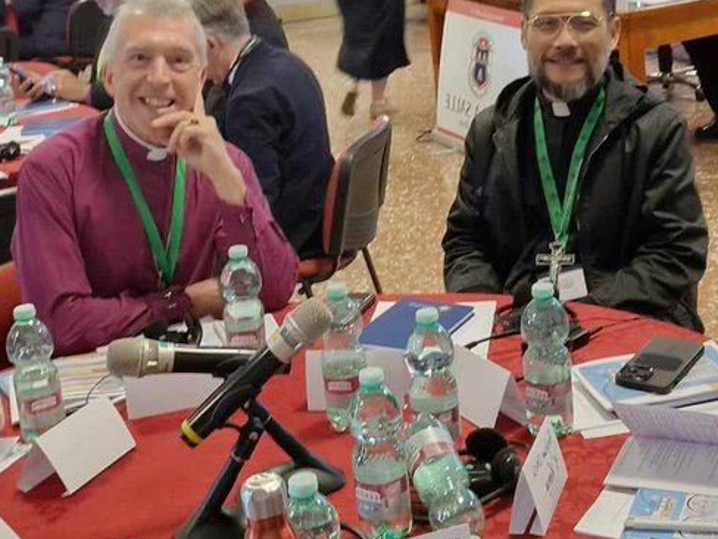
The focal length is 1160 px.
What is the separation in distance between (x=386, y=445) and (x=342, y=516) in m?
0.17

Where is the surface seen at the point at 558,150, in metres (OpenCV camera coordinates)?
(0.48, -0.28, 2.77)

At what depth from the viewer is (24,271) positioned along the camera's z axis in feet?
8.15

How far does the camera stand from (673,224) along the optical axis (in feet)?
8.64

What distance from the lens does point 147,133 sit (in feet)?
8.48

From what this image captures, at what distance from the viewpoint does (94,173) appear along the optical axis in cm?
256

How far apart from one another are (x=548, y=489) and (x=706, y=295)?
9.13 ft

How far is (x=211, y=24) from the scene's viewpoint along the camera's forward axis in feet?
12.3

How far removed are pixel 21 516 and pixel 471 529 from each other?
2.21 feet

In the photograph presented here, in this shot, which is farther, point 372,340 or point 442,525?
point 372,340

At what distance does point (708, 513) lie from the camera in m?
1.55

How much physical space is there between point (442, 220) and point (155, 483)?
3.51 metres

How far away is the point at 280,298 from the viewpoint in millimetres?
2724

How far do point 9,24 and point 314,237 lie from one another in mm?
3418

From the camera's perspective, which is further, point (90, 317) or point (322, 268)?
point (322, 268)

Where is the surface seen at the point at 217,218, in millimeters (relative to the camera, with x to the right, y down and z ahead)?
(-322, -117, 2641)

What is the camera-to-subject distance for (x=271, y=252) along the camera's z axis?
267 centimetres

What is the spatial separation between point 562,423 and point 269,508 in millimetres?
749

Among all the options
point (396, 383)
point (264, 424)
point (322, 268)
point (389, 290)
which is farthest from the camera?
point (389, 290)

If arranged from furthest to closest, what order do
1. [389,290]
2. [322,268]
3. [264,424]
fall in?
[389,290] → [322,268] → [264,424]

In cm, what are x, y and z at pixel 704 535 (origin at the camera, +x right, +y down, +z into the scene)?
(44, 34, 152)

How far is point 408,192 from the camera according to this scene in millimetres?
5661
